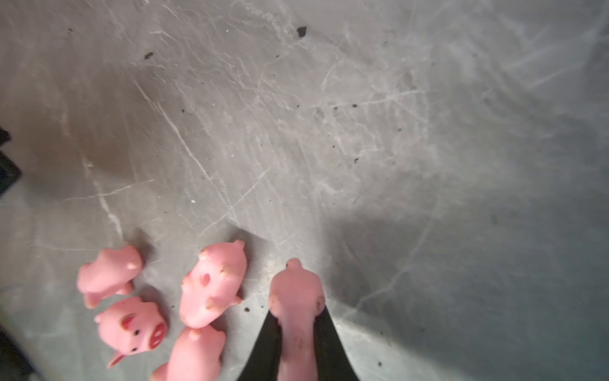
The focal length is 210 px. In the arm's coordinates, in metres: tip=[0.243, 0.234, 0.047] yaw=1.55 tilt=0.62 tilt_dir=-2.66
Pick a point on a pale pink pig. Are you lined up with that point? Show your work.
Pale pink pig: pixel (295, 294)
Spot straight below the gripper: (314, 277)
Error right in the image: about 0.006 m (measured in the arm's xy plane; from this camera angle, the point appears left of the landing spot)
Error up in the image: about 0.011 m (measured in the arm's xy plane; from this camera angle, the point appears below the landing spot)
Image right, in the arm's axes = (cos(yaw), sin(yaw)) = (cos(1.55), sin(1.55)) = (0.021, 1.000)
Image up, in the arm's axes = (-sin(yaw), cos(yaw)) = (-1.000, 0.021)
Move = error right * image right + error up * image up = 0.006 * (0.021, 1.000) + 0.011 * (-1.000, 0.021) = (-0.011, 0.006) m
Goal = tip + move = (0.243, 0.234) + (-0.011, 0.006) = (0.232, 0.240) m
Length of the move = sqrt((-0.011)^2 + 0.006^2) = 0.013 m
Lined up (within 0.02 m)? 0.013 < 0.02, so yes
